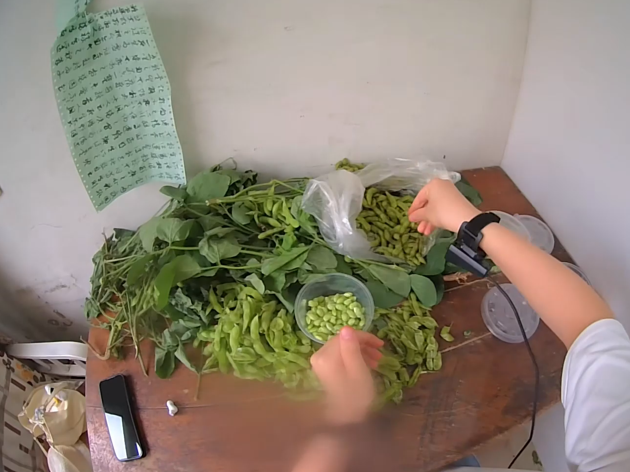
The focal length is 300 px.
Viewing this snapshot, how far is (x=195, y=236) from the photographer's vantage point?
509mm

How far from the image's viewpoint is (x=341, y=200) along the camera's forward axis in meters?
0.458

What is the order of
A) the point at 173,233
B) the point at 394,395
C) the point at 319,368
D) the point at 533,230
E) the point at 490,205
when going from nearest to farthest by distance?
1. the point at 319,368
2. the point at 394,395
3. the point at 173,233
4. the point at 533,230
5. the point at 490,205

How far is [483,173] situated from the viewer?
70.5 centimetres

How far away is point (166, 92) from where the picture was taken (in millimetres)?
433

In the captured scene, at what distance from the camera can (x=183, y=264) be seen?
44.5 centimetres

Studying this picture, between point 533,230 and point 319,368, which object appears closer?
point 319,368

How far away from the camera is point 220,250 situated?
1.531ft

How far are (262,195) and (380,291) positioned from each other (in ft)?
0.898

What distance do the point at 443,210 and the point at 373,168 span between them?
7.65 inches

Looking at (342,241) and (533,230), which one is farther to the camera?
(533,230)

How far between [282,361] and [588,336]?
407 millimetres

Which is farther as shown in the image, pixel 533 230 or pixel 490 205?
pixel 490 205

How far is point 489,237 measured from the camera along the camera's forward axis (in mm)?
339

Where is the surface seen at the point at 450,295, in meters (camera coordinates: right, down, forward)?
(0.234, 0.107, 0.484)

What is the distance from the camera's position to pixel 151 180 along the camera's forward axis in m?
0.576

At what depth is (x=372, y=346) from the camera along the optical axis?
0.330 m

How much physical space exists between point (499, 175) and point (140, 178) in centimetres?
88.5

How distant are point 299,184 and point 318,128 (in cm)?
12.2

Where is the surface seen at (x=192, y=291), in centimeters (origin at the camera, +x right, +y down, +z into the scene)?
(-22.8, 10.0, 51.2)

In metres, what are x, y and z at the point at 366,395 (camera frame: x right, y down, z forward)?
(0.048, 0.173, 0.291)

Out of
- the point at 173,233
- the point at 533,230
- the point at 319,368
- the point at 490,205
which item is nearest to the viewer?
the point at 319,368

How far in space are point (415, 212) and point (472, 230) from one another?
0.454 feet
